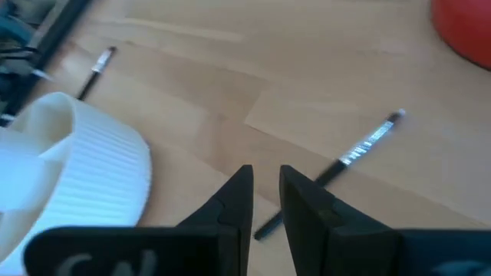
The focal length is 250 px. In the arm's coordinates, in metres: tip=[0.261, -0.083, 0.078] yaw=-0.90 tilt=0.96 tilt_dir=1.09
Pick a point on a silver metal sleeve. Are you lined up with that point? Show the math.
Silver metal sleeve: pixel (360, 149)
Where the gripper would land, going straight down: (319, 214)
Error right in the image ≈ 0.036 m
Error up in the image ≈ 0.043 m
Image right, in the arm's axes = (cos(yaw), sin(yaw)) = (cos(-0.90), sin(-0.90)) = (0.622, -0.783)
Image up, in the arm's axes = (-sin(yaw), cos(yaw)) = (0.783, 0.622)
Move = error right × image right + error up × image up = 0.036 × (0.622, -0.783) + 0.043 × (0.783, 0.622) = (0.056, -0.001) m
Goal = tip + move = (0.261, -0.083) + (0.056, -0.001) = (0.317, -0.084) m
Distance to move = √(0.056² + (-0.001)²) = 0.056 m
Lined up (within 0.02 m)? 0.056 ≥ 0.02, so no
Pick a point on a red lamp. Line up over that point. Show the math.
Red lamp: pixel (461, 15)
Where the gripper would land, going straight down: (319, 214)
Error right in the image ≈ 0.116 m
Error up in the image ≈ 0.114 m
Image right, in the arm's axes = (cos(yaw), sin(yaw)) = (cos(-0.90), sin(-0.90)) = (0.622, -0.783)
Image up, in the arm's axes = (-sin(yaw), cos(yaw)) = (0.783, 0.622)
Move = error right × image right + error up × image up = 0.116 × (0.622, -0.783) + 0.114 × (0.783, 0.622) = (0.161, -0.020) m
Goal = tip + move = (0.261, -0.083) + (0.161, -0.020) = (0.422, -0.103) m
Distance to move = √(0.161² + (-0.020)²) = 0.162 m
Lined up already (within 0.02 m)? 0.162 ≥ 0.02, so no
